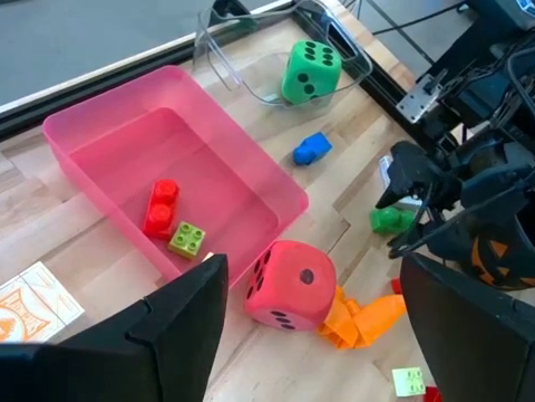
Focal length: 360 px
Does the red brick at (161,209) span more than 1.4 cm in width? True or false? True
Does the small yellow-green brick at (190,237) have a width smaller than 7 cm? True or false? True
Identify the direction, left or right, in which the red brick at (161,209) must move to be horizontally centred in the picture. Right
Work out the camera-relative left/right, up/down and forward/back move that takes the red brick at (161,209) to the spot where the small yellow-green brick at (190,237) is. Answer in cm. Right: 2.9 cm, down: 3.2 cm, forward: 1.4 cm
